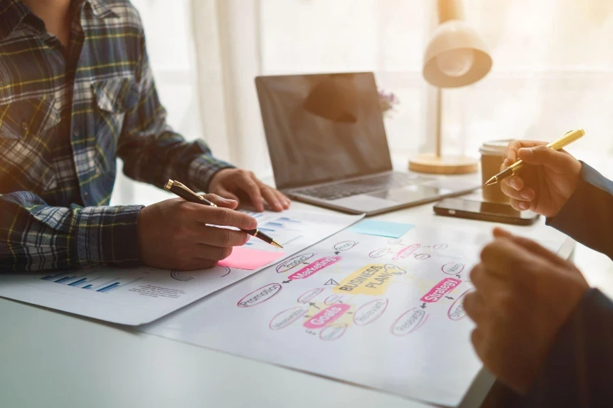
* **larger camera distance the smartphone or the black and gold pen at (205, 202):** smartphone
* **object length the smartphone (metres):** 0.15
* **approx. length of the laptop keyboard (metres):** 0.23
* **real length of the laptop (metres):** 0.34
